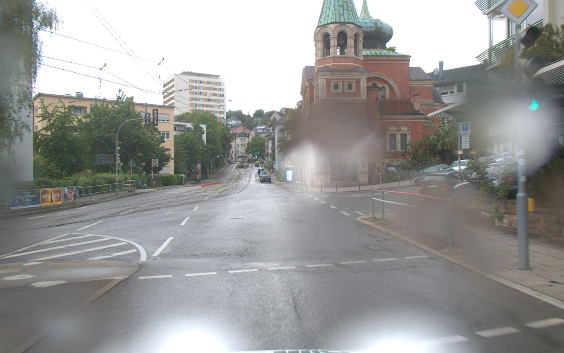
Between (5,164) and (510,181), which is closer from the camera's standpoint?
(510,181)

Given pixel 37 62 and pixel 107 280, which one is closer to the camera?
pixel 107 280

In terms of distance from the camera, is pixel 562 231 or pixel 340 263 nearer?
pixel 340 263

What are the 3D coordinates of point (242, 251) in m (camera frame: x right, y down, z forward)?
(-0.89, 1.49, 9.59)

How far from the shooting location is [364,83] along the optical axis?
45384 millimetres

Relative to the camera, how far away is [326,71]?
148ft

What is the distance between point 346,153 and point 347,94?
666cm

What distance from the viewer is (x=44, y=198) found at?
25.7 meters

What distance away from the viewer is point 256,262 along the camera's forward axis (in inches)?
332

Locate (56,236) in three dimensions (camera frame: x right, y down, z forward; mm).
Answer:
(-5950, 1544, 12257)

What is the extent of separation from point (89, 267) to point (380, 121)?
145ft

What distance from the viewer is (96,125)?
53416 mm

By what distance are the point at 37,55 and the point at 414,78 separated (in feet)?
131

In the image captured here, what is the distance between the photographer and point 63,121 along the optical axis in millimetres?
56962

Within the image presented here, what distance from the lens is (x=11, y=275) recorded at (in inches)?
282

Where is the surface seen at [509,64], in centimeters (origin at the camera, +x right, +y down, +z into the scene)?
(756, -352, 1607)

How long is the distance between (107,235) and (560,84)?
39.6 ft

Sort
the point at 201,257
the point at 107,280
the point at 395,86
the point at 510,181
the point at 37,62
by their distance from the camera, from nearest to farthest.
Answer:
1. the point at 107,280
2. the point at 201,257
3. the point at 510,181
4. the point at 37,62
5. the point at 395,86

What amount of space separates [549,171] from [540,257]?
2773 mm

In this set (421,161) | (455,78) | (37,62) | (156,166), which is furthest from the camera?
(455,78)

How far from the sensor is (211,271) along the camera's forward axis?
7.60 m

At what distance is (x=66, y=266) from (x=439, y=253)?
6.81m

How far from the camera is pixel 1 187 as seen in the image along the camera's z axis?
992 inches
